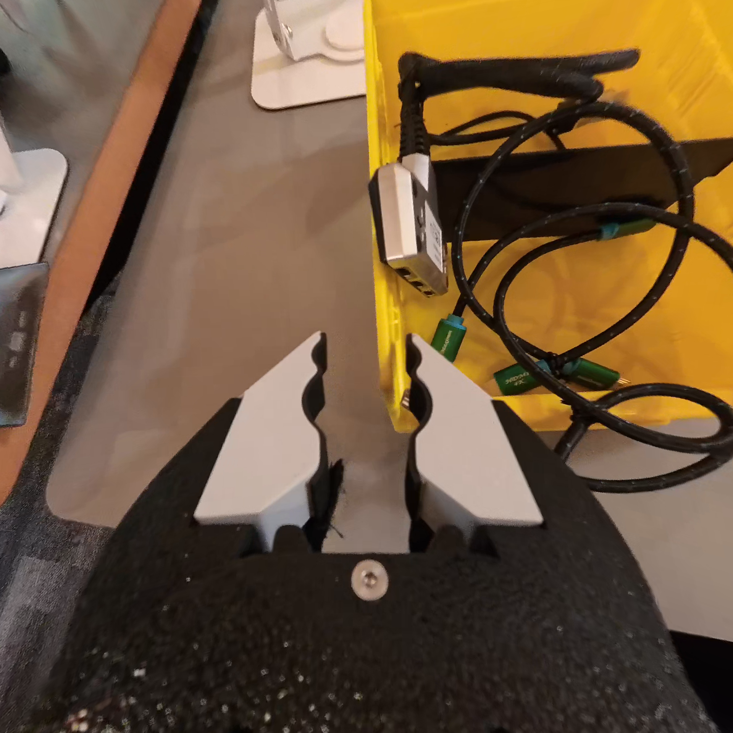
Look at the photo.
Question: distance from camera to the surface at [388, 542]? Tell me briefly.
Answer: Along the camera's viewing axis, the surface at [388, 542] is 0.202 metres out.

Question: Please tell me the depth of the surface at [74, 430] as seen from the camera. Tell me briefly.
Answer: The camera is separated from the surface at [74, 430] by 0.250 metres.

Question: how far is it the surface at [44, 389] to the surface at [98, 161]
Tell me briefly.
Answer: The surface at [98, 161] lies at a distance from the surface at [44, 389] of about 0.193 metres.

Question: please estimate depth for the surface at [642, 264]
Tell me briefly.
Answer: The distance between the lens and the surface at [642, 264] is 0.228 metres.

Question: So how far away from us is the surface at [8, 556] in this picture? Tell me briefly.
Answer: The surface at [8, 556] has a depth from the camera of 0.954 metres.

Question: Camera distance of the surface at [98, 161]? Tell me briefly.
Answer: The camera sees the surface at [98, 161] at a depth of 0.260 metres.

